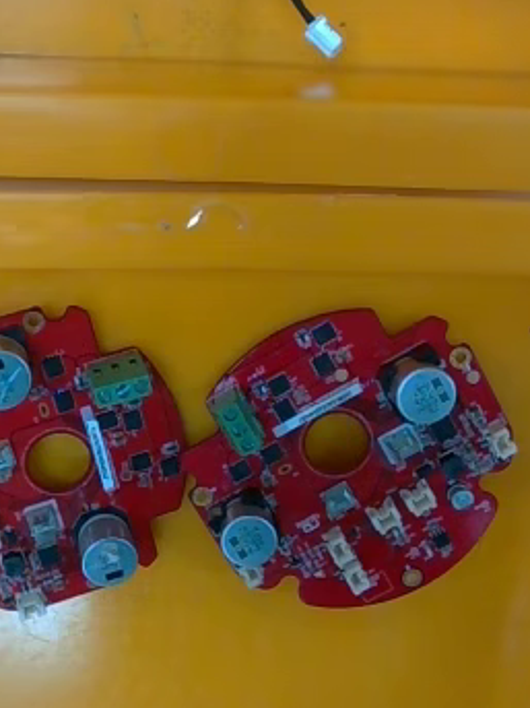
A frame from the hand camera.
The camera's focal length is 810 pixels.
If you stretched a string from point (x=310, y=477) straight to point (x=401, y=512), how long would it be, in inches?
1.1
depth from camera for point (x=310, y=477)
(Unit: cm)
24.1
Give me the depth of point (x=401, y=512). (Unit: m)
0.244
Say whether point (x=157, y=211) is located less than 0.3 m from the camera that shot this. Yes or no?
yes
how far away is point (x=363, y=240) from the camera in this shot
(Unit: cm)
16.0
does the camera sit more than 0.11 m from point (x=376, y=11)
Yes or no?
yes
